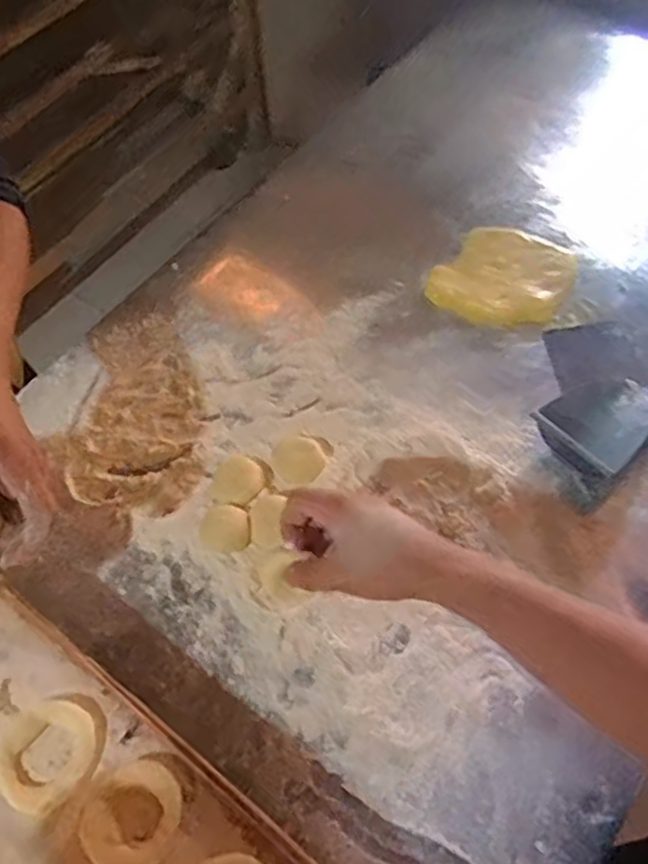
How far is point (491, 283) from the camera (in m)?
0.724
